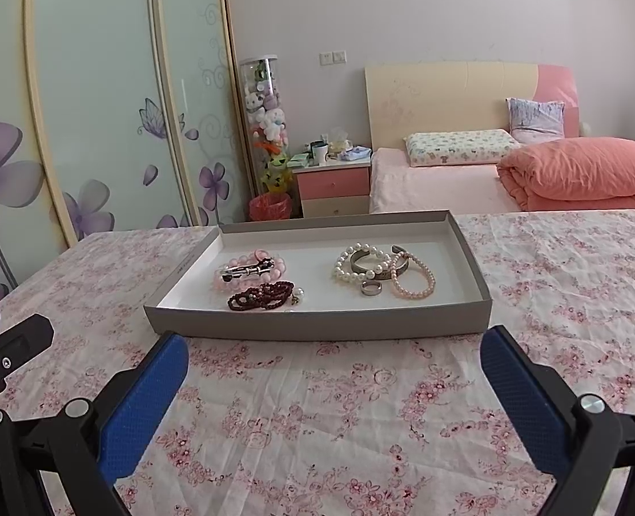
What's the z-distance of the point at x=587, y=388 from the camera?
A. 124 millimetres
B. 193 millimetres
B
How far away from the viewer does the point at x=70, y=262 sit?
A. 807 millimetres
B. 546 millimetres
B
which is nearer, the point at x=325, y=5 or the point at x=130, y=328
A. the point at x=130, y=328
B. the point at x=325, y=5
A
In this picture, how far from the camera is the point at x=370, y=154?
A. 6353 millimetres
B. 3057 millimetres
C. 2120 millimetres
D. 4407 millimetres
C
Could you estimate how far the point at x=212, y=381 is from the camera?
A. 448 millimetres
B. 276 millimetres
B
